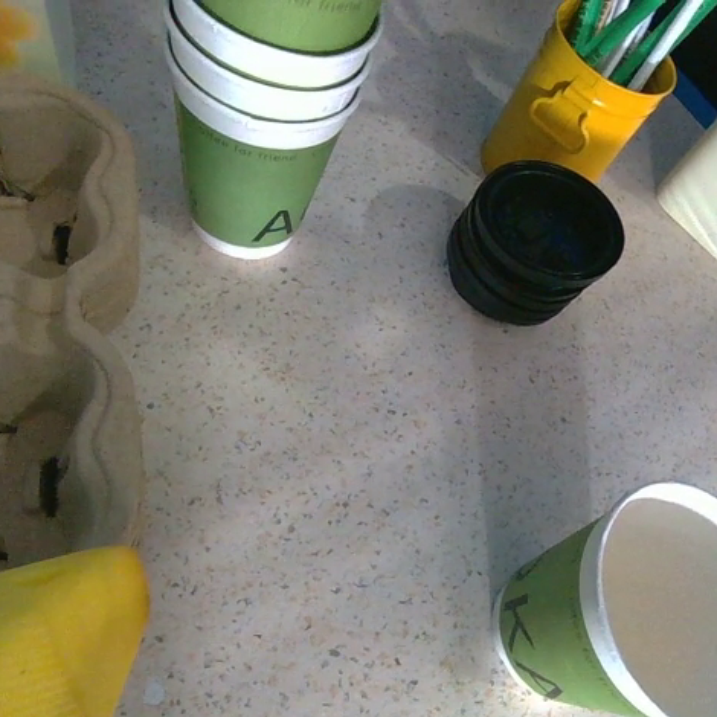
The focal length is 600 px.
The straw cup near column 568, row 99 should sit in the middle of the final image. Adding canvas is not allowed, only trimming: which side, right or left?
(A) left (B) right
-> (A)
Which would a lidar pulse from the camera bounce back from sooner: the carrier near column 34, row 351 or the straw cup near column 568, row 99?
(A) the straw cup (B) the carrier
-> (B)
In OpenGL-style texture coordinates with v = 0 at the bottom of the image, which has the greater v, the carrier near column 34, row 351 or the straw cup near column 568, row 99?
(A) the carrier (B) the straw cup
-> (B)
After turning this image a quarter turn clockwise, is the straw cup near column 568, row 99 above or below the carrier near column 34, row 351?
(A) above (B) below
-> (B)
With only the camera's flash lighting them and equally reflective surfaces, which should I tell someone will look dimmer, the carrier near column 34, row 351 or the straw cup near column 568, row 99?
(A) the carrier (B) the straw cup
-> (B)
